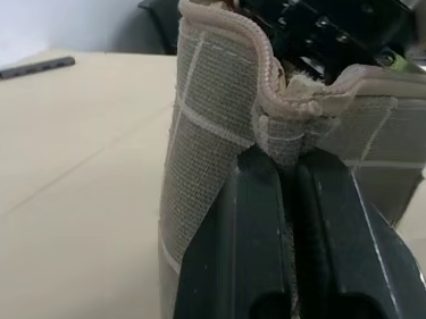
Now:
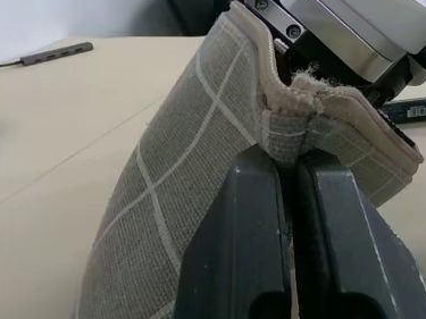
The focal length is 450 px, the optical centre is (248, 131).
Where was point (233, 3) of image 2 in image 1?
moved
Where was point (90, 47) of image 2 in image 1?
[72, 61]
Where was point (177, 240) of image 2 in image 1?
hidden
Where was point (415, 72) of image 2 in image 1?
moved
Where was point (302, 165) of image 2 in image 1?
on the gripper
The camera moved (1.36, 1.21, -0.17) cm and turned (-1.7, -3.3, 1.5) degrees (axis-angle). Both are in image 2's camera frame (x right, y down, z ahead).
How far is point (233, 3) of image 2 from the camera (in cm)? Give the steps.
Match in image 1: it moved, so can't triangulate
Depth: about 13.3 cm
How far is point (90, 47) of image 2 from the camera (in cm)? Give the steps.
Match in image 1: (72, 61)
Lens distortion: small
With the camera's turn undone = (72, 61) rotated by (1.7, 3.3, -1.5) degrees = (99, 53)
Parallax in x = 99 - 90 = 9 px, too small to triangulate
Depth: about 73.7 cm
